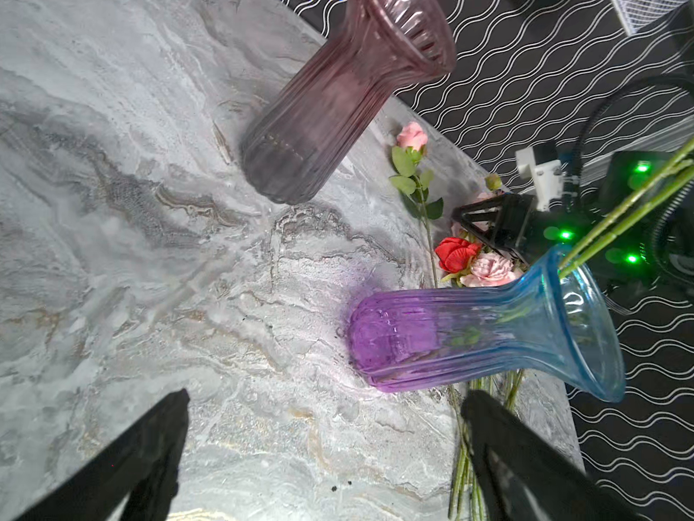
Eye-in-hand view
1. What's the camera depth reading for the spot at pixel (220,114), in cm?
Around 32.3 centimeters.
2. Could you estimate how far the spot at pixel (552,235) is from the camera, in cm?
Around 35.9 centimeters.
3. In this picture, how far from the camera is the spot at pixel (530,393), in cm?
Around 58.9 centimeters.
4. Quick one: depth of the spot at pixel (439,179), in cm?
Around 60.6 centimeters.
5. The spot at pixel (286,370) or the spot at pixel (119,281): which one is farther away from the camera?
The spot at pixel (286,370).
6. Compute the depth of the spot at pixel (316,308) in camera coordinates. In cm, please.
Around 33.5 centimeters.
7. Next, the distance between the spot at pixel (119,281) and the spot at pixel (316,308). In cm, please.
Around 18.8 centimeters.
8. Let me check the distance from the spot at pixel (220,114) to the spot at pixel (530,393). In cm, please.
Around 68.7 centimeters.
